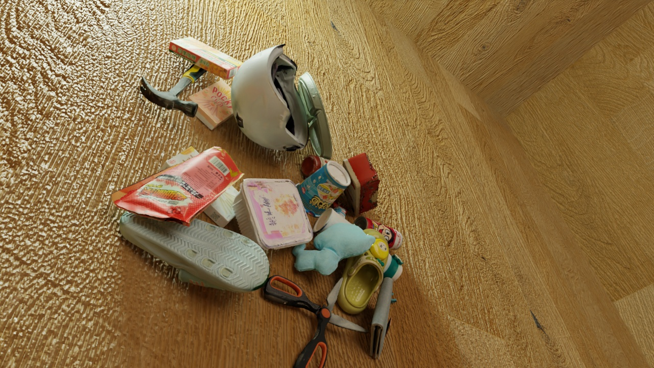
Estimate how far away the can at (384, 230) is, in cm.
116.8
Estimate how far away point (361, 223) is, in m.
1.022
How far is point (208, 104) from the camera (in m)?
1.059
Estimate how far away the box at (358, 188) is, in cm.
114.9
